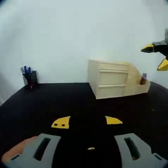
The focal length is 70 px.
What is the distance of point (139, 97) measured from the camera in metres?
0.29

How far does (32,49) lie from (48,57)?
0.468 feet

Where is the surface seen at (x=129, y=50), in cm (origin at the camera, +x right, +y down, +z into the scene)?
(33.4, -25.2, 43.3)

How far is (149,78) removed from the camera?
55.0 cm

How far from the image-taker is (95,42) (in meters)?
0.40

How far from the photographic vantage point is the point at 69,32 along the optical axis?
36.2cm

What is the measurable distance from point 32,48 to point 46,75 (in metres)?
0.22

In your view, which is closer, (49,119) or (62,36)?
(49,119)

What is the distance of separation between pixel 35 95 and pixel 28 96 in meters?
0.05

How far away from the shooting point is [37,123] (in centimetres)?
15.4

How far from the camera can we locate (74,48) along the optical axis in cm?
40.4

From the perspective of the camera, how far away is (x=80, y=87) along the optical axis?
0.40m

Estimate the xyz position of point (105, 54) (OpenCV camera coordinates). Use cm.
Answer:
(13.7, -18.7, 43.5)

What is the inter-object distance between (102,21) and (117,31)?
4.95 inches

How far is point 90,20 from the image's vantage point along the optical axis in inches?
13.43

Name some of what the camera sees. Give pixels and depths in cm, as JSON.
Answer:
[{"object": "tabletop", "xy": [60, 101], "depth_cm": 27.1}]

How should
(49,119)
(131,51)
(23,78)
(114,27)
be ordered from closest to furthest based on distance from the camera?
(49,119)
(23,78)
(114,27)
(131,51)

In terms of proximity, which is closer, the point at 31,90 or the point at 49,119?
the point at 49,119
